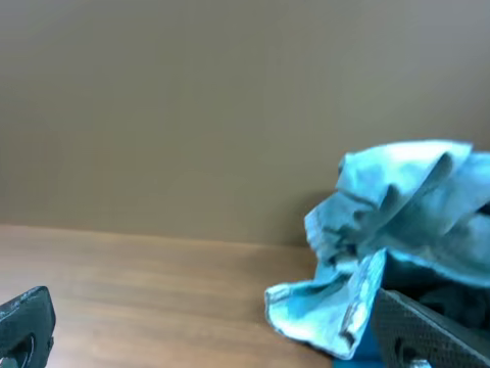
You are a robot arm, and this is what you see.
What's the remaining forward stroke to the fabric near (431, 200)? [centimetres] Round it. Format: JSON
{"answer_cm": 28}
What's the lateral misalignment of the fabric near (431, 200) relative to the jaws? [centimetres] Round it. Format: JSON Count right as positive.
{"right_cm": 25}
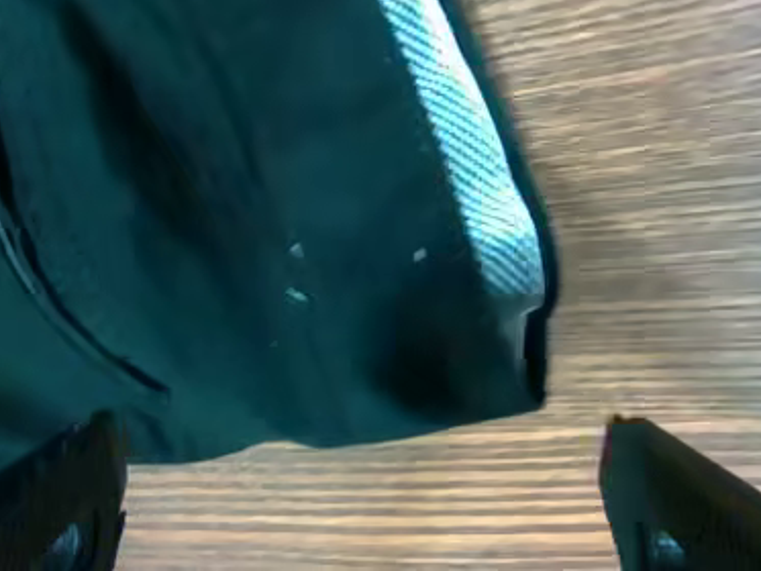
What's the remaining forward stroke to the fabric near (131, 186)? [centimetres] Round it. Format: JSON
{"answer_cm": 8}
What's the lateral misalignment of the fabric near (131, 186) relative to the jaws? [centimetres] Round it. Format: JSON Positive means right.
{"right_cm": -6}
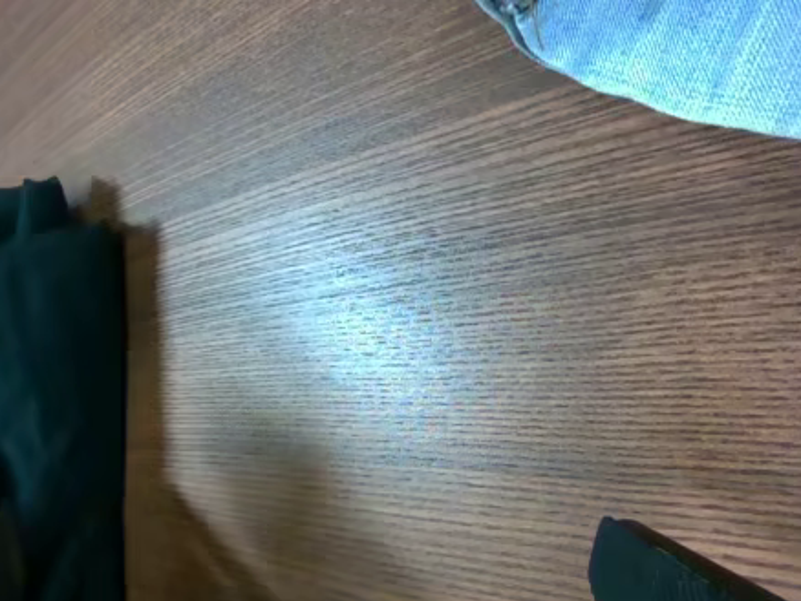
What's the remaining forward stroke to the fabric near (774, 66)? [centimetres] Round it. Format: JSON
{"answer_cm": 5}
What's the lateral misalignment of the fabric near (774, 66) relative to the jaws? [centimetres] Round it. Format: JSON Use signs: + is right.
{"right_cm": 9}
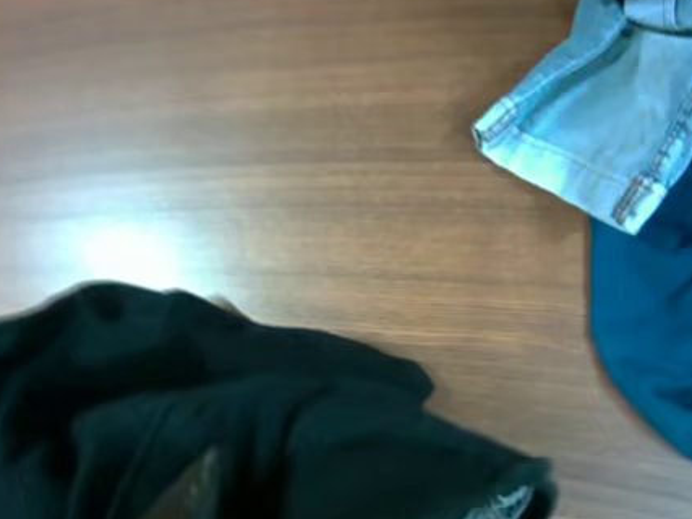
What's the remaining forward stroke to the fabric near (598, 128)? [centimetres] Round it. Format: JSON
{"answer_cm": 33}
What's the lateral misalignment of the fabric near (598, 128) relative to the jaws? [centimetres] Round it. Format: JSON Positive means right.
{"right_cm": 20}
